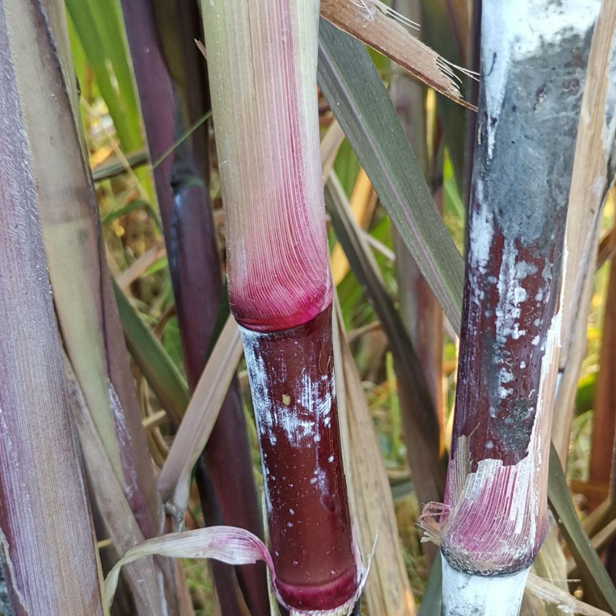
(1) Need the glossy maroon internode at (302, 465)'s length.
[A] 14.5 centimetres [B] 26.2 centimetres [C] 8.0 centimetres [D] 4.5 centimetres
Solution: [C]
